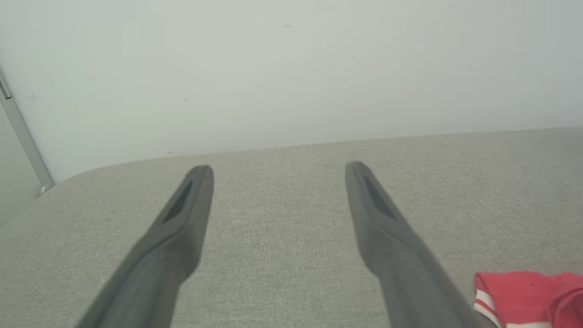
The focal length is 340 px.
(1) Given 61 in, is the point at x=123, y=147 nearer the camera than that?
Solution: yes
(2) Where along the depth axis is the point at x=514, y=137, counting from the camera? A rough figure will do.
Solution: 18 in
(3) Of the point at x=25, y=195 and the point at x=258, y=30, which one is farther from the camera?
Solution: the point at x=25, y=195
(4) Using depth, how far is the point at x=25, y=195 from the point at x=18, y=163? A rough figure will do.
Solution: 3 in
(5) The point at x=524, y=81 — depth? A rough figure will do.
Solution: 24 in
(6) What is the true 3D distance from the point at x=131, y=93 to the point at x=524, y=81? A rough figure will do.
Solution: 30 in
